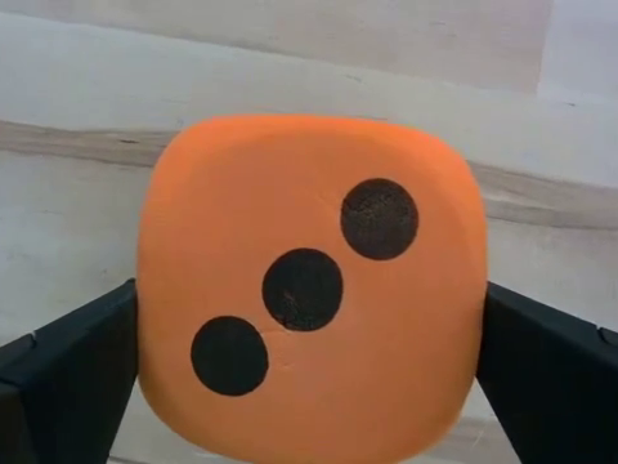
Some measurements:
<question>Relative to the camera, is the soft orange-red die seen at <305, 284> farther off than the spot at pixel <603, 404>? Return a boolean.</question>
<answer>true</answer>
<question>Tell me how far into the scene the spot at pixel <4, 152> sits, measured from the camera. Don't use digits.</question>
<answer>one hundred sixty-two millimetres</answer>
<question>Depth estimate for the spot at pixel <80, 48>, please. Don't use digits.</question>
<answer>one hundred sixty-three millimetres</answer>
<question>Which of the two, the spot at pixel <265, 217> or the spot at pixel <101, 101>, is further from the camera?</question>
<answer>the spot at pixel <101, 101></answer>
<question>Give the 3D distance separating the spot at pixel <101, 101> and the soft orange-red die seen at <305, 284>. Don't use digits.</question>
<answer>one hundred twenty-eight millimetres</answer>
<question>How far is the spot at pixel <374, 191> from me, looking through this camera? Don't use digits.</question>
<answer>ninety-three millimetres</answer>
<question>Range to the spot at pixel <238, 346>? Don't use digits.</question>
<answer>ninety-two millimetres</answer>
